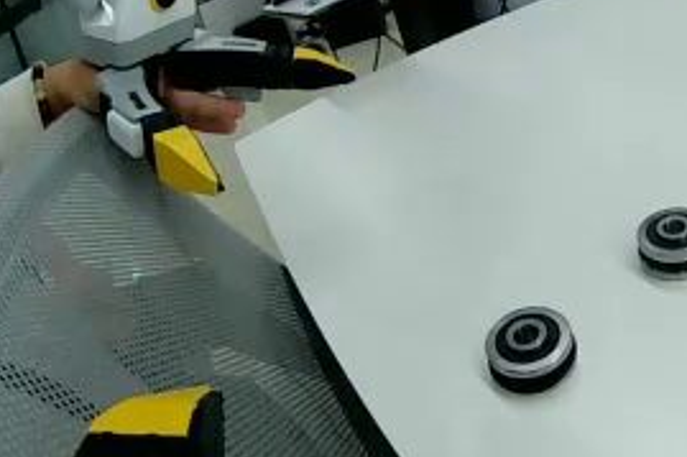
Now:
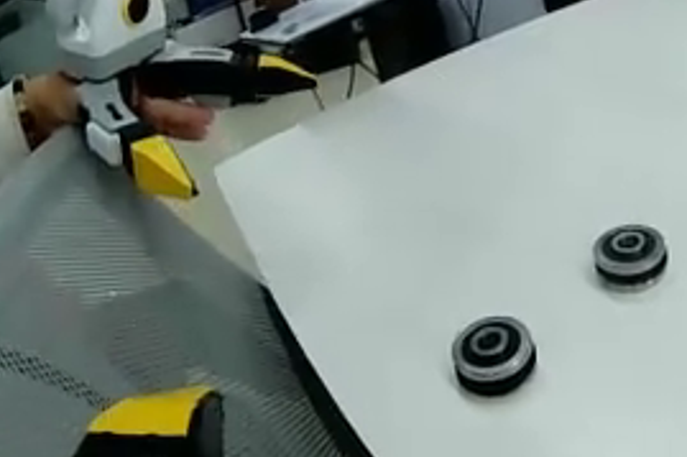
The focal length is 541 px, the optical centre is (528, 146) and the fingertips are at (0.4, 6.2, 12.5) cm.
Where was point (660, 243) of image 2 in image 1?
out of view
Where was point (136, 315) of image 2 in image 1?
[154, 300]
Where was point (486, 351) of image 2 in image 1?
[523, 345]
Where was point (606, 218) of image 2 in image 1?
[648, 201]
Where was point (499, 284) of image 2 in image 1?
[533, 271]
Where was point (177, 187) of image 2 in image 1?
[202, 182]
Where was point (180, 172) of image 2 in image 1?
[205, 165]
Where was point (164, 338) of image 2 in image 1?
[182, 323]
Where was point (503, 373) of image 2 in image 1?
[540, 370]
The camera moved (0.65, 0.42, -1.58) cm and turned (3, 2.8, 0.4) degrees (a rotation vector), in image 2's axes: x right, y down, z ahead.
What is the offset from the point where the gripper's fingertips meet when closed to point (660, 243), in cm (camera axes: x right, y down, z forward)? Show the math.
In image 1: out of view, so can't triangulate
Estimated depth: about 30.2 cm
Right of the camera: about 7.6 cm
Down from the camera: about 5.6 cm
Offset = (right, down, depth) - fingertips = (7.6, 5.6, 30.2) - (0.4, 6.2, 12.5) = (7.2, -0.6, 17.7) cm
Would closing now pinch that exact spot? no
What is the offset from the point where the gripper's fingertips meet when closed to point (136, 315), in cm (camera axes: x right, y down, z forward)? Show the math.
In image 1: (154, 300)
Lens distortion: too large to triangulate
Estimated depth: about 22.0 cm
Right of the camera: about -20.7 cm
Down from the camera: about 8.9 cm
Offset = (right, down, depth) - fingertips = (-20.7, 8.9, 22.0) - (0.4, 6.2, 12.5) = (-21.1, 2.7, 9.5) cm
Would closing now pinch that exact spot? no
